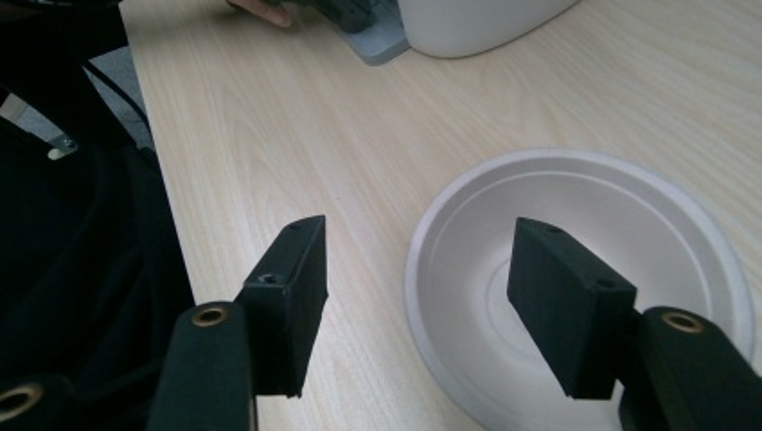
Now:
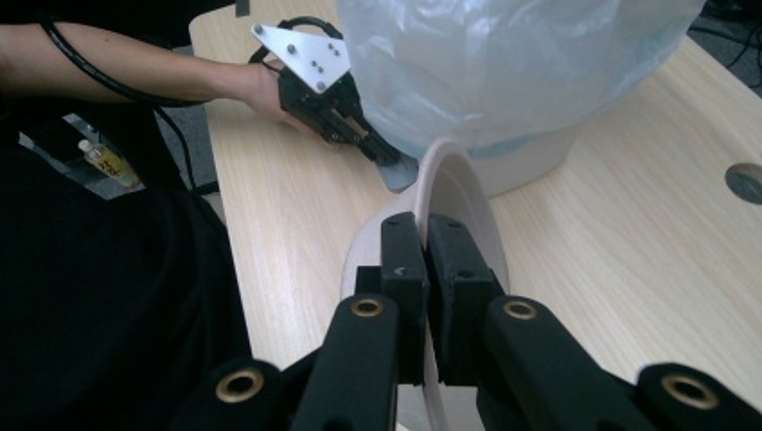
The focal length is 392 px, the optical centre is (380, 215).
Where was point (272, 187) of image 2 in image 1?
[211, 93]
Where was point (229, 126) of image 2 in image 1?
[154, 39]
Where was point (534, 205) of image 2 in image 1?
[575, 40]
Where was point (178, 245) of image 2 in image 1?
[109, 196]
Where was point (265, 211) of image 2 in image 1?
[203, 121]
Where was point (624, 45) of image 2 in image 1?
out of view
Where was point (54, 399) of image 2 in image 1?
out of view
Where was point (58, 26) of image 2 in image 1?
out of view
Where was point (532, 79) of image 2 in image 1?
out of view
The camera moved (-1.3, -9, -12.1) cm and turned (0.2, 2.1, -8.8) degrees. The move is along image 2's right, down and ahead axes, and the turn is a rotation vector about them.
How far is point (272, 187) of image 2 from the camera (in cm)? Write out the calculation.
In image 1: (211, 93)
Lens distortion: small
With the camera's turn undone = (211, 93) rotated by (-0.2, -2.1, 8.8) degrees = (215, 67)
Parallax in y = 67 - 187 = -120 px
Pixels from centre = 67 - 215 = -148 px
Depth = (focal length * move down - pixels from centre * move ahead) / parallax = (392 * (-9) - (-148) * (-12.1)) / (-120) = (-3528 - 1790.8) / (-120) = -5318.8 / (-120) = 44.3 cm
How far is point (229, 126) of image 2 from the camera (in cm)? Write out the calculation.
In image 1: (154, 39)
Lens distortion: small
With the camera's turn undone = (154, 39) rotated by (-0.2, -2.1, 8.8) degrees = (165, 3)
Parallax in y = 3 - 126 = -123 px
Pixels from centre = 3 - 215 = -212 px
Depth = (focal length * move down - pixels from centre * move ahead) / parallax = (392 * (-9) - (-212) * (-12.1)) / (-123) = (-3528 - 2565.2) / (-123) = -6093.2 / (-123) = 49.5 cm
